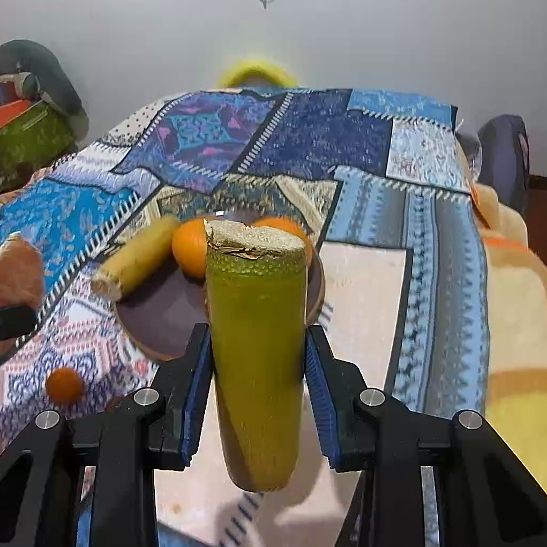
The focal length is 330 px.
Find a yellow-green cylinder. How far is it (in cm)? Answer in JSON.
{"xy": [254, 268], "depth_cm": 9.5}
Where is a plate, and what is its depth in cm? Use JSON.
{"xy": [158, 316], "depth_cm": 28.5}
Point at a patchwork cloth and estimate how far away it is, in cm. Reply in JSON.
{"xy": [367, 169], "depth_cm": 41.5}
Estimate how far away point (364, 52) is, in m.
1.05
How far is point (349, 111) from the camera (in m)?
0.49
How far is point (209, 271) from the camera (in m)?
0.10
